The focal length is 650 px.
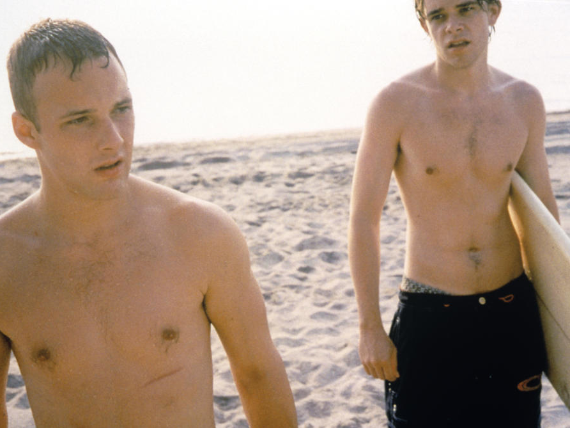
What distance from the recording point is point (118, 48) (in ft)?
59.2

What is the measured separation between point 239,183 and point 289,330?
369 cm

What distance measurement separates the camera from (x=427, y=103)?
2.32 meters

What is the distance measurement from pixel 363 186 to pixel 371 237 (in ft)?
0.61

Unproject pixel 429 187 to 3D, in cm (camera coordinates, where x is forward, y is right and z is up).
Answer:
(229, 51, 9)

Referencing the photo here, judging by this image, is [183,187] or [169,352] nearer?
[169,352]

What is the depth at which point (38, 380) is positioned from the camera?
1.65 m

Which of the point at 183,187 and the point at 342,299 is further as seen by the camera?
the point at 183,187

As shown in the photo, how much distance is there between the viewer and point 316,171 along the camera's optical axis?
8.16m

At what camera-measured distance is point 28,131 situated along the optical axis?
1626 millimetres

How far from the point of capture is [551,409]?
3.37 meters

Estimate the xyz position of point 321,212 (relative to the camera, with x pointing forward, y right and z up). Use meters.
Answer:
(6.58, 0.37, 0.02)

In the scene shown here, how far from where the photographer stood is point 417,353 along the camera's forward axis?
89.5 inches

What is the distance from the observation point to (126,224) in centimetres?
173

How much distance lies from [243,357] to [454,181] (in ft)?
3.38

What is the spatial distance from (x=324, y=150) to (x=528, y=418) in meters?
7.24

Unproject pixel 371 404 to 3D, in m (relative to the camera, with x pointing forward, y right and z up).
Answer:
(3.51, 0.47, -1.02)

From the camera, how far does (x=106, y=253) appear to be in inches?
66.7

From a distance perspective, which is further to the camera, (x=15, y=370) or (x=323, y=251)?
(x=323, y=251)

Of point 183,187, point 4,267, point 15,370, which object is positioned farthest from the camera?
point 183,187

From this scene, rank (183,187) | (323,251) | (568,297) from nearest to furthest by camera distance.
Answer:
(568,297) → (323,251) → (183,187)

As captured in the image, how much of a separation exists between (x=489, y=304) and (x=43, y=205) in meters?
1.48

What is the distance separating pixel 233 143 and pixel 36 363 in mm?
8785
